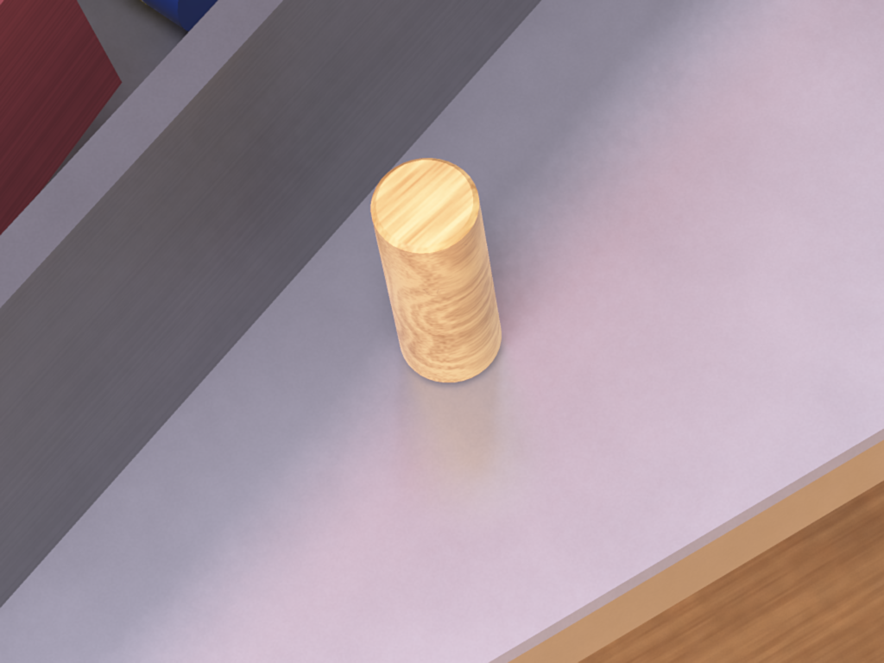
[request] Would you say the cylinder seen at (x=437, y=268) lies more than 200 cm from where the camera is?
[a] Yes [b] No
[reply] [b]
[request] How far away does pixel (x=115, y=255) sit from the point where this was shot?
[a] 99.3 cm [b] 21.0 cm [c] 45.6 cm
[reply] [a]
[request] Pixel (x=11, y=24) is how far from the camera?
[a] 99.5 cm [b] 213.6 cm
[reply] [a]
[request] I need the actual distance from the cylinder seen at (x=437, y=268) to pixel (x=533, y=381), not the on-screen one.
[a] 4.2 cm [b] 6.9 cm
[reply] [b]
